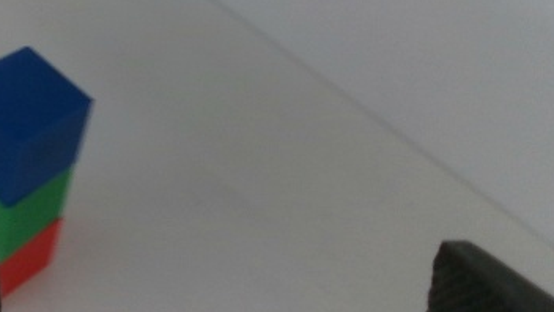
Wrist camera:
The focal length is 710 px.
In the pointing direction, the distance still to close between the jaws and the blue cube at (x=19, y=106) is 0.225 metres.
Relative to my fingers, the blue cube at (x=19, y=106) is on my left.
